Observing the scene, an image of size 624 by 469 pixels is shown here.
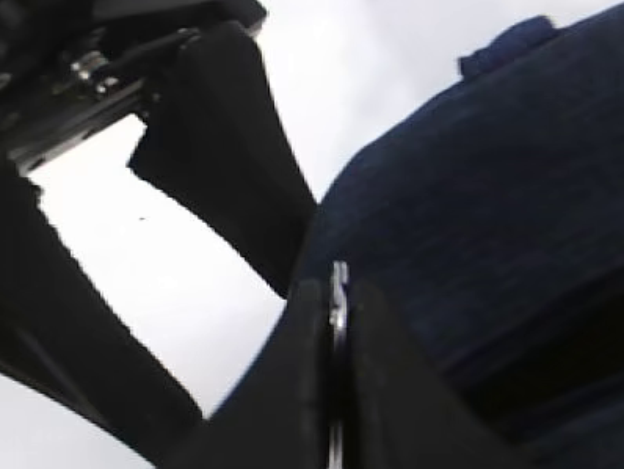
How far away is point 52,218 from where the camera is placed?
0.45 metres

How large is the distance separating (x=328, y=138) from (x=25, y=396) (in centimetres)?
20.3

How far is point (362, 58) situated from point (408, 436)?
399 millimetres

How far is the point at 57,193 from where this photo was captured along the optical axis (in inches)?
18.22

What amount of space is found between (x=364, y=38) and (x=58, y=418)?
0.27 metres

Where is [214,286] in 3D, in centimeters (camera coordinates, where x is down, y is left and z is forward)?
(2.6, 5.0, 39.8)

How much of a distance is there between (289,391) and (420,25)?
1.320 feet

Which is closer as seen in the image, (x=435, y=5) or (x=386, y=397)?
(x=386, y=397)

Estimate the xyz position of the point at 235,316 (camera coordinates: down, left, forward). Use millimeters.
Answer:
(40, 37, 386)

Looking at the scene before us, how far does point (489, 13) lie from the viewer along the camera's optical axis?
17.59 inches

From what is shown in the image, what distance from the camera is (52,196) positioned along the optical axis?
462 millimetres

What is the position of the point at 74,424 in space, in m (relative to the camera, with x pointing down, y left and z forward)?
(0.089, 0.112, 0.381)

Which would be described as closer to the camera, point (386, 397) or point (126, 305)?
point (386, 397)

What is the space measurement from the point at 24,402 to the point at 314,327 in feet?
1.09

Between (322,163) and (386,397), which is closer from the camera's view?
(386,397)

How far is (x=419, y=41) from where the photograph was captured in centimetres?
45.1

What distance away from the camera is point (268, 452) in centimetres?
7.6

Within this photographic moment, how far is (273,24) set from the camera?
0.49 meters

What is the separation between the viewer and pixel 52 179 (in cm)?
46.9

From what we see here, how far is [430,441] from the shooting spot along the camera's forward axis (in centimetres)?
7.7

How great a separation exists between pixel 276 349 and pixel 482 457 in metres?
0.03
